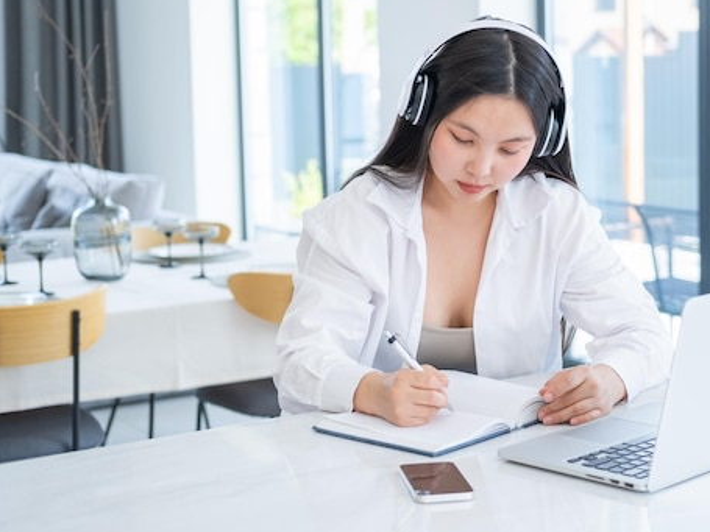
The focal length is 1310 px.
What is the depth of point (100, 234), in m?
3.754
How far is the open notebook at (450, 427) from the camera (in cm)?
174.5
